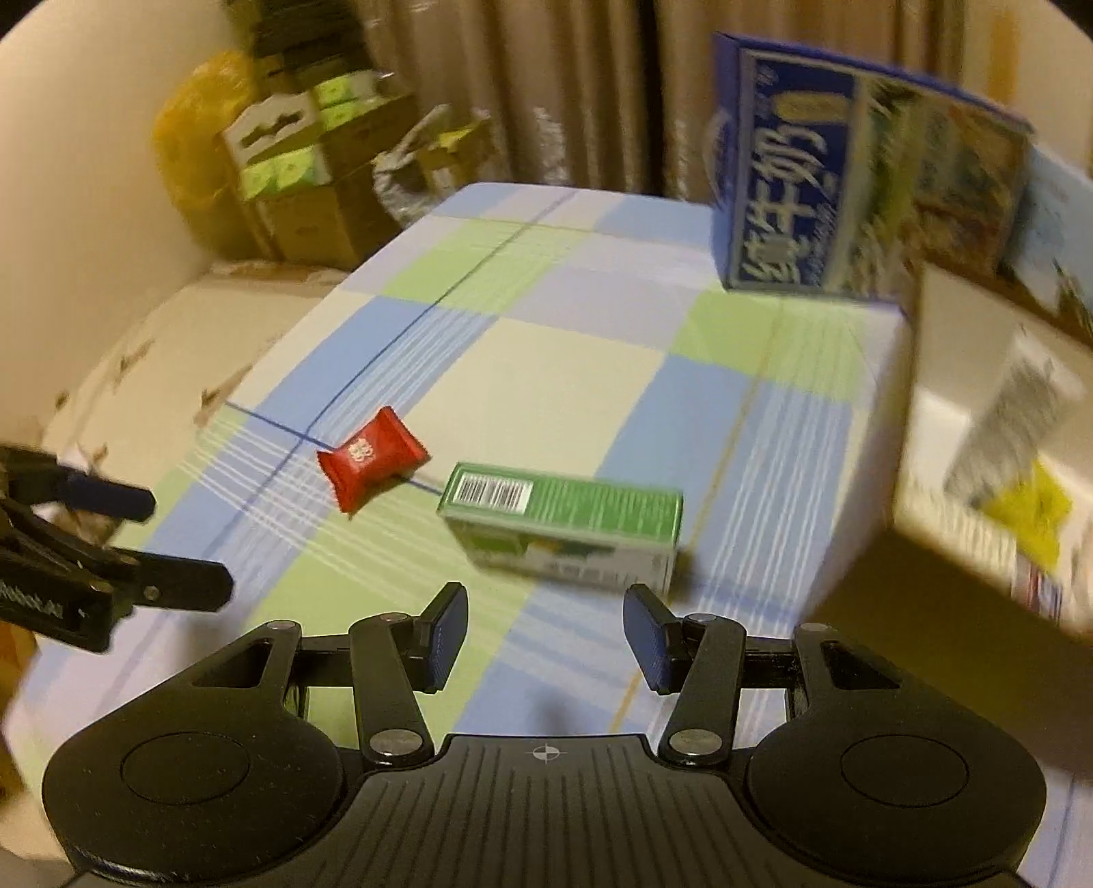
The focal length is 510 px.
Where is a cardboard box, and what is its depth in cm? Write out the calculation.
Pixel: (589, 531)
Edge pixels: (438, 512), (677, 544)
Span in pixels = sqrt((677 - 438)**2 + (544 - 512)**2) = 241 px
Real span ~ 11.5 cm
Distance = focal length * real span / span in pixels = 510 * 11.5 / 241 = 24.3 cm
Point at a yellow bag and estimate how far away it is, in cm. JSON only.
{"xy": [191, 161], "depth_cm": 98.9}
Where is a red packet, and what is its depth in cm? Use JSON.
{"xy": [381, 451], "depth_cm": 32.2}
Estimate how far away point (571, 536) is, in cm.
23.3
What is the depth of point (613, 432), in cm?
33.4
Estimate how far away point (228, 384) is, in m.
0.91
